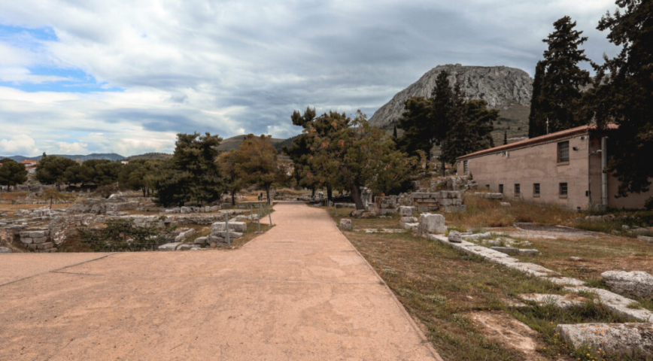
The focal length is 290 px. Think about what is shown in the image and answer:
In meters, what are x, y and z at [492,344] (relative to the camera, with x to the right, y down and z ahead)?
(1.97, 1.94, 3.39)

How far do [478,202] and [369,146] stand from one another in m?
9.43

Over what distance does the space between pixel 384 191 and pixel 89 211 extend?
27974 millimetres

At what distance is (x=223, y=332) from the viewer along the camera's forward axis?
3592 millimetres

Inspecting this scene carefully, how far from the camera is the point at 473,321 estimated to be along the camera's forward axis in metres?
4.02

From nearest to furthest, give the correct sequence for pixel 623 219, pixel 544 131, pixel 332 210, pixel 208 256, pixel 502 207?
pixel 208 256
pixel 623 219
pixel 502 207
pixel 332 210
pixel 544 131

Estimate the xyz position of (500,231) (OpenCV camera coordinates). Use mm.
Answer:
(8520, 2484, 13961)

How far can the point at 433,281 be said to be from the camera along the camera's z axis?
5.84 meters

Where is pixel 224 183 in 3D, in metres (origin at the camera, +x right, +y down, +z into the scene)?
(-10.92, 0.36, 30.58)

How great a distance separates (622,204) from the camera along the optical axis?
17609 mm

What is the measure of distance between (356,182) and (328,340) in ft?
61.2

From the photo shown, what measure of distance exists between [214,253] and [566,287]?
8500 millimetres

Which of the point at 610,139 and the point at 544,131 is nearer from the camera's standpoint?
the point at 610,139

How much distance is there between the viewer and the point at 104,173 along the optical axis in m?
63.7

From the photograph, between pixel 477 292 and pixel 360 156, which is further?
pixel 360 156

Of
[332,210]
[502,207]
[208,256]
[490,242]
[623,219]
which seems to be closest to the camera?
[208,256]

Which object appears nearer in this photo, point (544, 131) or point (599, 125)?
point (599, 125)

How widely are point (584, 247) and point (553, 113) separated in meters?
27.2

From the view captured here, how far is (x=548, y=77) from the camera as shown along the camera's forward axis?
98.7 ft

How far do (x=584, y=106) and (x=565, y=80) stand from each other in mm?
17476

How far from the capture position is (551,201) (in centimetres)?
2033

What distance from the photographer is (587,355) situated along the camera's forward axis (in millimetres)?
3035

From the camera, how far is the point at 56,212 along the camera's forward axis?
84.0 ft
